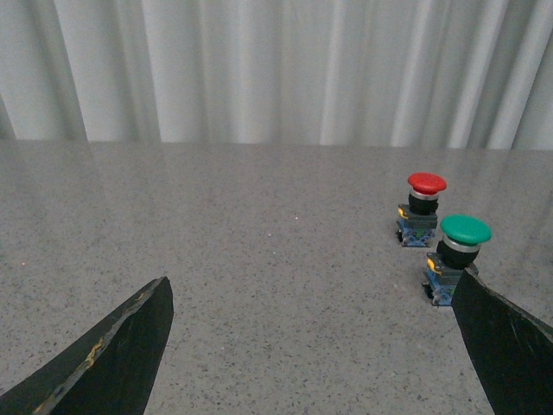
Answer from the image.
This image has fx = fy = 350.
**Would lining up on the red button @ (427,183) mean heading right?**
Yes

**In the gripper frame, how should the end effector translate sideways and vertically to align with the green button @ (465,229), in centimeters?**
Go 14.3 centimeters right and 8.4 centimeters down.

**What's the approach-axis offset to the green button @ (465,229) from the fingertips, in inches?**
Roughly 6.1 inches.

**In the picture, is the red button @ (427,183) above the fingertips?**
Yes.

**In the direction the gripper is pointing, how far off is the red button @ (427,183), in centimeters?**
Roughly 23.9 centimeters.

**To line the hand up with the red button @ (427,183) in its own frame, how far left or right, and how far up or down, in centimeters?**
It's 14.4 centimeters right and 8.3 centimeters down.

